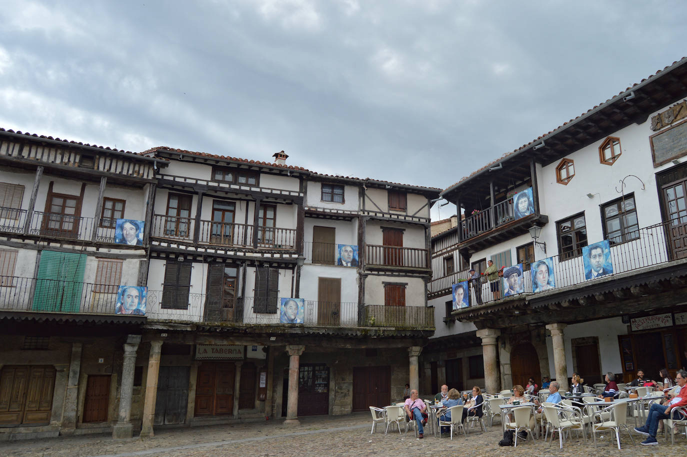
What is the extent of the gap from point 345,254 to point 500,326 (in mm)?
8715

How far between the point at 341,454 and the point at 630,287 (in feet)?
30.0

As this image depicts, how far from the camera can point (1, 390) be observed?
20500 mm

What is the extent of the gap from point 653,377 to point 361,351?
47.3 feet

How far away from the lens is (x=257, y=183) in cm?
2481

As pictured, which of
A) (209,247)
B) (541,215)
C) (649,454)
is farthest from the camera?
(209,247)

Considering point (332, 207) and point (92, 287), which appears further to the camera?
point (332, 207)

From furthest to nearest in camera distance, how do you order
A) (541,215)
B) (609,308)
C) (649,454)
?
1. (541,215)
2. (609,308)
3. (649,454)

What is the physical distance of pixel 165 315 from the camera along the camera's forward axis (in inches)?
858

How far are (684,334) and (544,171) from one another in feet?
23.8

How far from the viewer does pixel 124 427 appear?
19.2 m

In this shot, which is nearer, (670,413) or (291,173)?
(670,413)

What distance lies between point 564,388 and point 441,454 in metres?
7.31

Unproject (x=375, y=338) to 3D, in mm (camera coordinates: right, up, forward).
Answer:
(1552, -5307, 24938)

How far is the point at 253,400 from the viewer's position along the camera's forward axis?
25266 millimetres

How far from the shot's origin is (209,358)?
2442 centimetres

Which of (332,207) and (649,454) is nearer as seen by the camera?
(649,454)

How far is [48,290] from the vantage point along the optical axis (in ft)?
64.6

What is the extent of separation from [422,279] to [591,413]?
16067 mm

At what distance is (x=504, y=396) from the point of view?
16.2 metres

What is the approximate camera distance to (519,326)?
20844mm

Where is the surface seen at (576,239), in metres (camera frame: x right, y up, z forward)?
(8.05, -0.39, 17.88)

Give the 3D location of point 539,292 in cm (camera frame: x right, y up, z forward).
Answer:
(662, -215, 1748)
